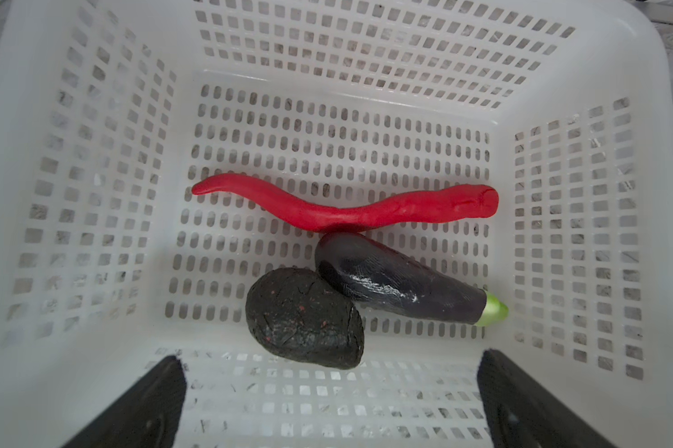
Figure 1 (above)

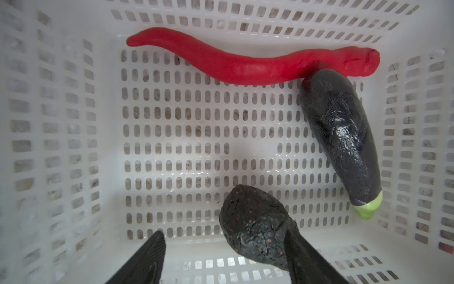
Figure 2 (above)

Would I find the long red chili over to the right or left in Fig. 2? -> Right.
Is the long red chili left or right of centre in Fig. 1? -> Right.
